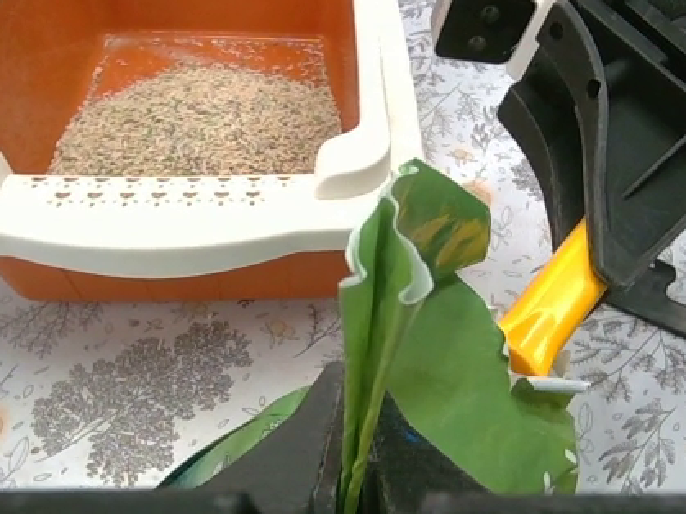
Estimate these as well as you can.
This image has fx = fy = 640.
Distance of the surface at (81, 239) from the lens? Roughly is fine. 0.31m
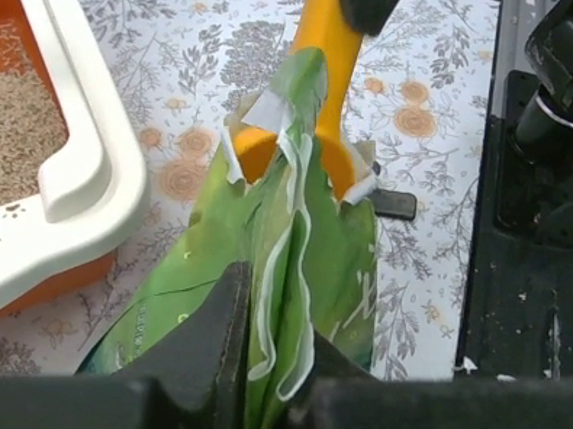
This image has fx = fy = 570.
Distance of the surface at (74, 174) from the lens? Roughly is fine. 0.30m
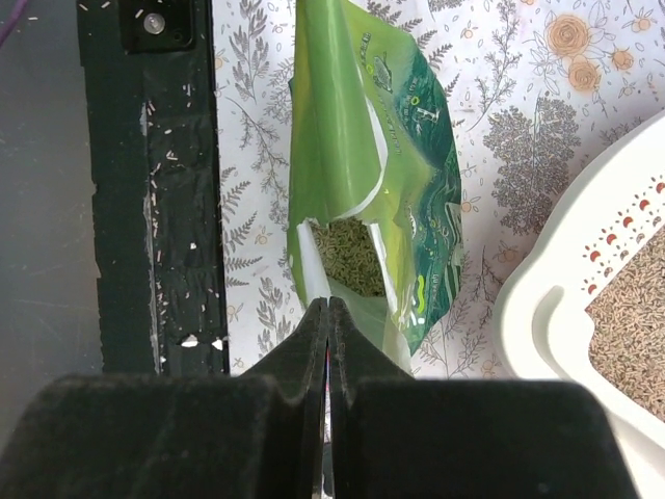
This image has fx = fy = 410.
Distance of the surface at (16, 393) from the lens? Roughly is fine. 0.39m
